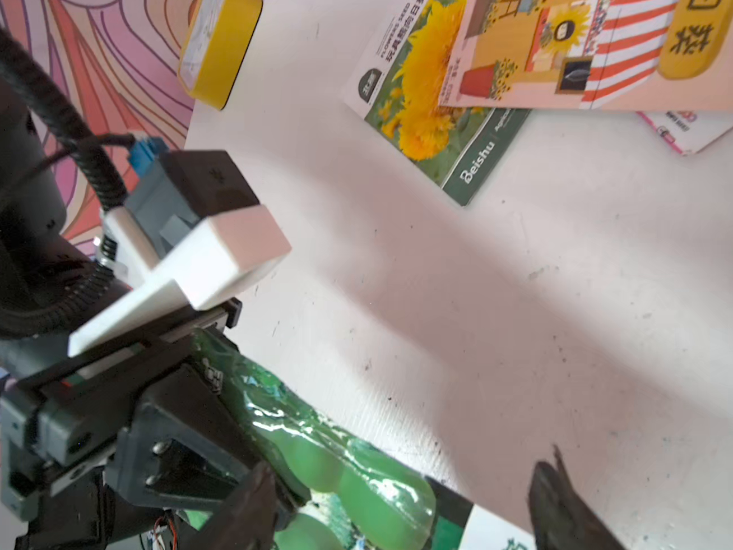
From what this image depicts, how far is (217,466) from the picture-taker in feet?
0.558

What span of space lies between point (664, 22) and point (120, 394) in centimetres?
29.0

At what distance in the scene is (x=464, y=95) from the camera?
252mm

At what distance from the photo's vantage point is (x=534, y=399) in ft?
0.646

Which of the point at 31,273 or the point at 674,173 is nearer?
the point at 674,173

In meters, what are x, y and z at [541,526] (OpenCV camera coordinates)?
(0.042, 0.055, 0.086)

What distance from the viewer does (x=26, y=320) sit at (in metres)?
0.180

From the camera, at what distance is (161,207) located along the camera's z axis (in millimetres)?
139

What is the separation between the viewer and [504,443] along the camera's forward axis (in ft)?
0.678

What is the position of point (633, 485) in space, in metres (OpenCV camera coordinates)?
(0.123, 0.090, 0.161)

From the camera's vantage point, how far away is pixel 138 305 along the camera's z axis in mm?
154

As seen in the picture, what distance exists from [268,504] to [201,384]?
11.0 cm

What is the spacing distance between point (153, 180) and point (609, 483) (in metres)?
0.226

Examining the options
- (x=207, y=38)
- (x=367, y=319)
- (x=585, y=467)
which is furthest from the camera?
(x=207, y=38)

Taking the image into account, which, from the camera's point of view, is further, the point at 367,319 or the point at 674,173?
the point at 367,319

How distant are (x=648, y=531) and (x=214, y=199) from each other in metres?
0.221

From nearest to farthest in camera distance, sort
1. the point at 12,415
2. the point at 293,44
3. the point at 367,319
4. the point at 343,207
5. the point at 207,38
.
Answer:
the point at 12,415 → the point at 367,319 → the point at 343,207 → the point at 293,44 → the point at 207,38

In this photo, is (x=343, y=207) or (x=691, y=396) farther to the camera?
(x=343, y=207)

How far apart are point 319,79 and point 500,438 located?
13.59 inches

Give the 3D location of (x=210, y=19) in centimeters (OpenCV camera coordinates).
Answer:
(-19.7, -30.8, 50.5)

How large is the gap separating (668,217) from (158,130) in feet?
2.355

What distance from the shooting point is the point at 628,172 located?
0.577 feet

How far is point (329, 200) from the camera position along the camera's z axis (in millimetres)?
349
